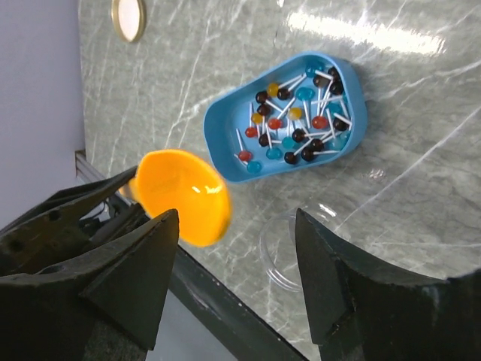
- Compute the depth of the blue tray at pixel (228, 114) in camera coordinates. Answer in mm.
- 381 mm
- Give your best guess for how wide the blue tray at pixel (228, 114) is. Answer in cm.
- 11.1 cm
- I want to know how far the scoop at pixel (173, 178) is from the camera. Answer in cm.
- 21.9 cm
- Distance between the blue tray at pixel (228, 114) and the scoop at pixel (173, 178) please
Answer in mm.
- 184 mm
